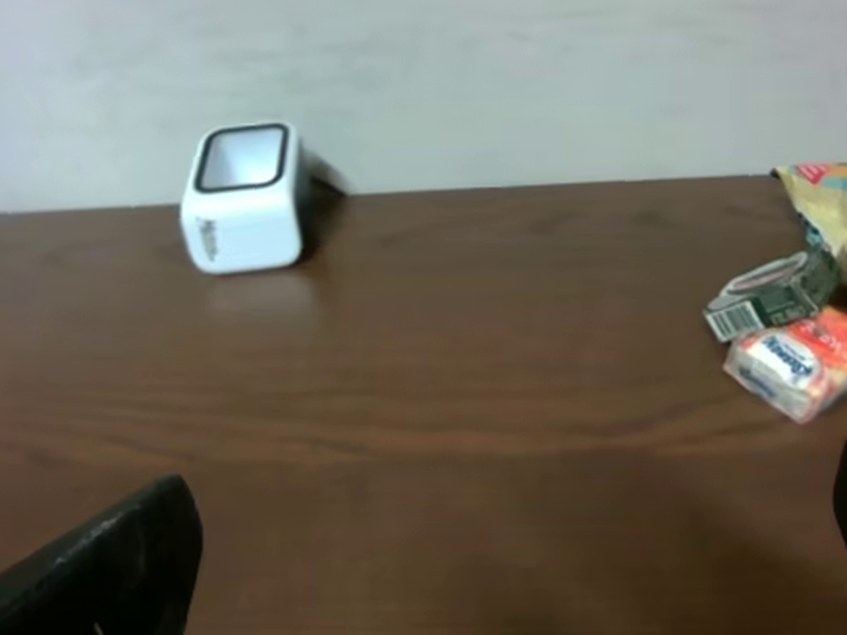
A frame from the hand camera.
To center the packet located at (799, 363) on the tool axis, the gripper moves 16 cm right and 10 cm down.
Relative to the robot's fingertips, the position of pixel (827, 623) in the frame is lower.
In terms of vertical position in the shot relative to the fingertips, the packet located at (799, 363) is further up.
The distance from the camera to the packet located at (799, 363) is 32 cm.
